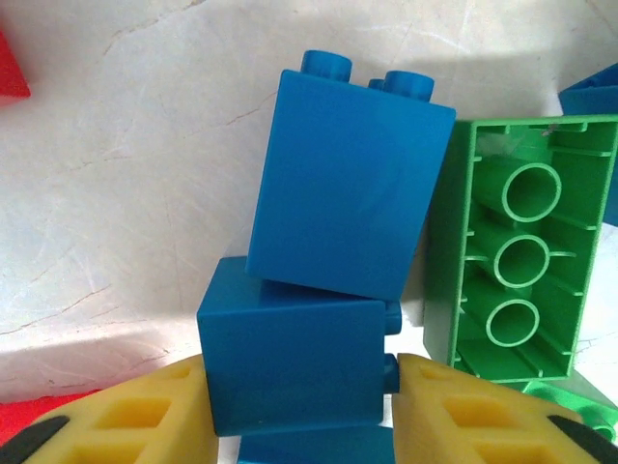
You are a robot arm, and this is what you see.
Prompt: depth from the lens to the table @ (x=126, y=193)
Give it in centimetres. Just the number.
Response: 9.9

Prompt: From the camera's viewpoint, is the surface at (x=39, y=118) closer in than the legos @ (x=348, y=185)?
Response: no

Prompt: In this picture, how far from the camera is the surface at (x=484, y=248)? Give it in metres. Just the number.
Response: 0.089

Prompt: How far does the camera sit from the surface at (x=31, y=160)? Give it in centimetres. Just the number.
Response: 9.6

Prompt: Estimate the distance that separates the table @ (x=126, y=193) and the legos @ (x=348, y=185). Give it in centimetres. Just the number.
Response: 6.3

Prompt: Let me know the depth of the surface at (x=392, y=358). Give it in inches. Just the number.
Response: 3.4

